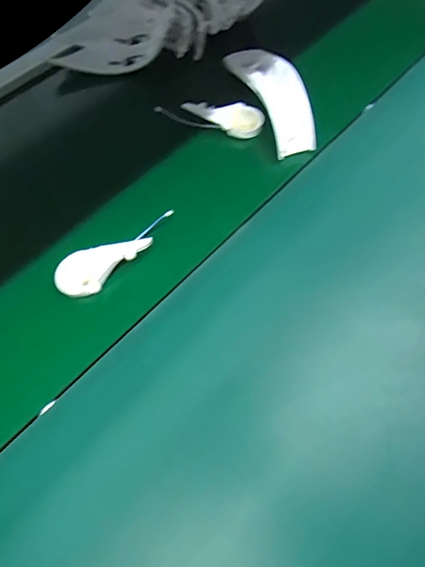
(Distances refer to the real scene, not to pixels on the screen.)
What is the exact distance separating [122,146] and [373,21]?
0.583 meters

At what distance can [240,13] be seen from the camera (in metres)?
0.549

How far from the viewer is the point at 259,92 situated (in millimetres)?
431

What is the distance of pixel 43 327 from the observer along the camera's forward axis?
43.2 cm

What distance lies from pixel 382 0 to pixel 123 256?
30.18 inches

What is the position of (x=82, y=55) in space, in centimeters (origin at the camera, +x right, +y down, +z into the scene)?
(-19.4, -34.1, 56.4)

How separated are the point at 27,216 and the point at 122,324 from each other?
428 mm

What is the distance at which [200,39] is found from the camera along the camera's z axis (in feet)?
1.728

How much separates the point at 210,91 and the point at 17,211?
17.41 inches

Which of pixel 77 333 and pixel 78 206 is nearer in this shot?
pixel 77 333

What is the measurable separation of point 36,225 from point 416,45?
81.0 centimetres

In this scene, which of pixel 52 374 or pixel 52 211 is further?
pixel 52 211

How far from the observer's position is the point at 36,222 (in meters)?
0.770

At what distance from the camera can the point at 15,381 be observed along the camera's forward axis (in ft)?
1.362

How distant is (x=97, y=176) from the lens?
749mm

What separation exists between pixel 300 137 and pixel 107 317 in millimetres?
312

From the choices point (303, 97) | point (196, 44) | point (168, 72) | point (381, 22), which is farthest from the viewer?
point (381, 22)

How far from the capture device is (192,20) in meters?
0.526

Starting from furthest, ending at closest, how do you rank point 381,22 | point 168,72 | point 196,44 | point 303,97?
point 381,22, point 168,72, point 196,44, point 303,97

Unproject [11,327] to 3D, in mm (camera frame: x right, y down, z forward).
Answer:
(-218, 47, 407)

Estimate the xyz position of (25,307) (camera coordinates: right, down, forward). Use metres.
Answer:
(-0.206, 0.027, 0.413)

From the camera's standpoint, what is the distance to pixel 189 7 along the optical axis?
530 mm

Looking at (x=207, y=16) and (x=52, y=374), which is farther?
(x=207, y=16)
